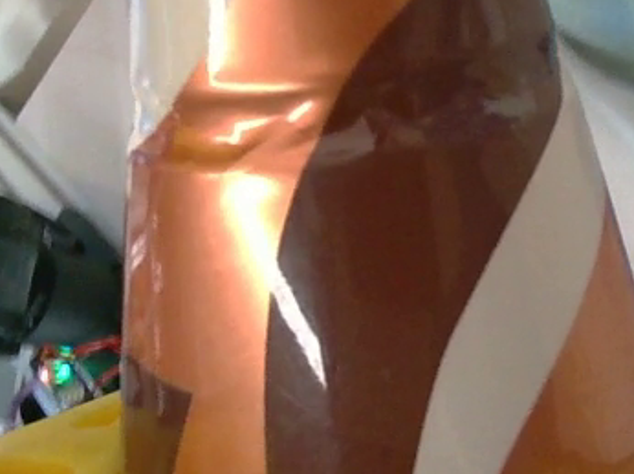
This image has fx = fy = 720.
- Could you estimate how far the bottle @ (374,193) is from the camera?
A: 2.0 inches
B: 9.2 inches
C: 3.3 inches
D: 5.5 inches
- A
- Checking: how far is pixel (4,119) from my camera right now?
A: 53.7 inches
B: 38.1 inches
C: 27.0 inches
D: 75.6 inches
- C
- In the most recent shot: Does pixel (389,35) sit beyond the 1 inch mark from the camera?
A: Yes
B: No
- A
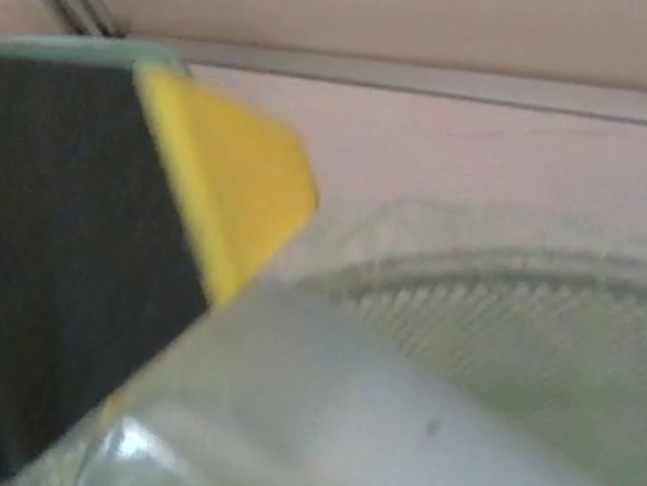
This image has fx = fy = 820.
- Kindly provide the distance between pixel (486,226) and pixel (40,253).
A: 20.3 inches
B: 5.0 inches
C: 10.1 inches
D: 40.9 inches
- B
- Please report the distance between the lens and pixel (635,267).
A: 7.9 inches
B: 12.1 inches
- A
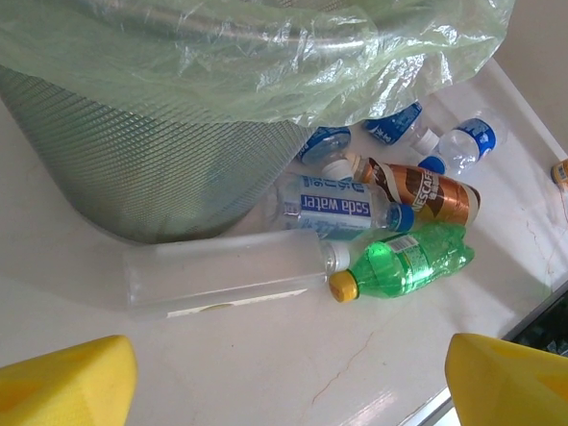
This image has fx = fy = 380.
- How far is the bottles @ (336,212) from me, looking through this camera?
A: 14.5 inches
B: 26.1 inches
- A
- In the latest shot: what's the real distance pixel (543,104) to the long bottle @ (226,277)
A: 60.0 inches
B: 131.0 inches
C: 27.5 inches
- C
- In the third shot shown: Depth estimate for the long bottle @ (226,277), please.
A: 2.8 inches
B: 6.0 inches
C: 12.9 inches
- C
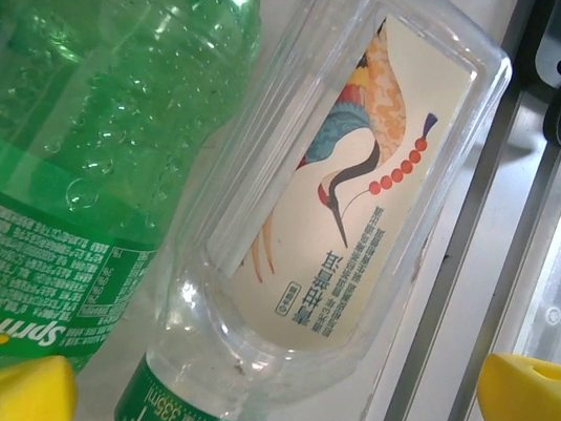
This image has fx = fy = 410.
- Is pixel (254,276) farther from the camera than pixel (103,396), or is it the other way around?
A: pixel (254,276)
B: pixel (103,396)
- B
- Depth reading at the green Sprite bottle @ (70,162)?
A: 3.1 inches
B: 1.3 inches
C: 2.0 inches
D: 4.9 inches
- A
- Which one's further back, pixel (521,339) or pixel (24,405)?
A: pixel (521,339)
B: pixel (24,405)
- A
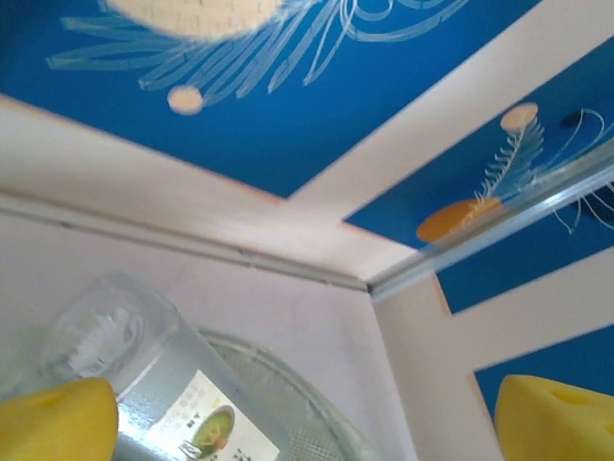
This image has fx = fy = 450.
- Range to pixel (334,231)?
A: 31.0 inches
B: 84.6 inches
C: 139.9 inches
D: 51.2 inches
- A
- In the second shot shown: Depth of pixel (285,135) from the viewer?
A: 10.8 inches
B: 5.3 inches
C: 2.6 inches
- B
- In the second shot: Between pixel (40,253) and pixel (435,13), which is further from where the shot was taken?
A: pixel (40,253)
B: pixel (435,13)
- B
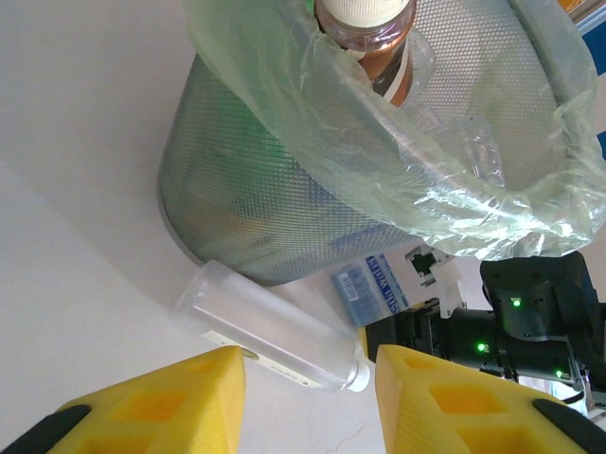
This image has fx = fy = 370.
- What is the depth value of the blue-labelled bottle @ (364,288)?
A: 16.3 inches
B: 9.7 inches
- A
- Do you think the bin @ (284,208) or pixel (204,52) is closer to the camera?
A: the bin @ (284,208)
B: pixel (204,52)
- B
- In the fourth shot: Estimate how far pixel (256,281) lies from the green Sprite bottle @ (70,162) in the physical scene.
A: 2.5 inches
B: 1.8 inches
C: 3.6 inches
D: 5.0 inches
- B
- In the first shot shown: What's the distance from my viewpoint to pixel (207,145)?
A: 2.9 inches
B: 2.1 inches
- B
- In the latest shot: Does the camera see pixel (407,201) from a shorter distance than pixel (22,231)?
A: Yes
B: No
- A
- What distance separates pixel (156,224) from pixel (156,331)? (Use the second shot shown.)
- 0.6 inches
